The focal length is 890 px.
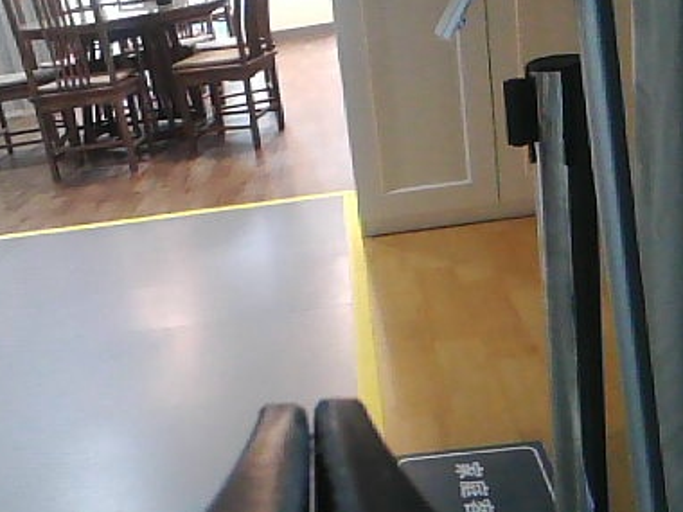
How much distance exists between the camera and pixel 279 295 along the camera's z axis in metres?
2.755

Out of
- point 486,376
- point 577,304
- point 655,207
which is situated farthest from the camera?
point 486,376

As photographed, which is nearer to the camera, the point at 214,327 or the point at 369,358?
the point at 369,358

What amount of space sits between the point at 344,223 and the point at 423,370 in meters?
1.224

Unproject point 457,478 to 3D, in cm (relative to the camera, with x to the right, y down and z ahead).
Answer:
(22.3, 43.2, 174.6)

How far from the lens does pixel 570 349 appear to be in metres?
0.973

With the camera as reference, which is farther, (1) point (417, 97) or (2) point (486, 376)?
(1) point (417, 97)

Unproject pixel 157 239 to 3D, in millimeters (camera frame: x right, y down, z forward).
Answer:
(-723, -63, 3458)

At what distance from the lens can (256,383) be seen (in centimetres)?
222.5

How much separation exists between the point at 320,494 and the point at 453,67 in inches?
117.06

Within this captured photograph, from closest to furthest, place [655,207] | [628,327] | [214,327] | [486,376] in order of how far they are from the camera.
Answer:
[628,327] < [655,207] < [486,376] < [214,327]

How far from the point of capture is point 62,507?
1.835 m

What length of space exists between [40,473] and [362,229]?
1521mm

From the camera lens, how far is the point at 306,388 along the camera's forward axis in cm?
217.0

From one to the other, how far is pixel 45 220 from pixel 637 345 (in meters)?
3.626

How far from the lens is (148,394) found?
225.3cm

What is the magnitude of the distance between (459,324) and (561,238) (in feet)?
4.872

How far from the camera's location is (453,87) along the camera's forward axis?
9.835ft

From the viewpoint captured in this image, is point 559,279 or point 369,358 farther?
point 369,358

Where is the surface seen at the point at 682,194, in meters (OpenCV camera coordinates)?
(0.401, -0.072, 1.072)

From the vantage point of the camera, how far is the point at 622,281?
65.7 centimetres

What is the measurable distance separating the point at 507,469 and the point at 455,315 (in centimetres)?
74.0

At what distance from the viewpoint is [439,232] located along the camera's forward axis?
3.090m
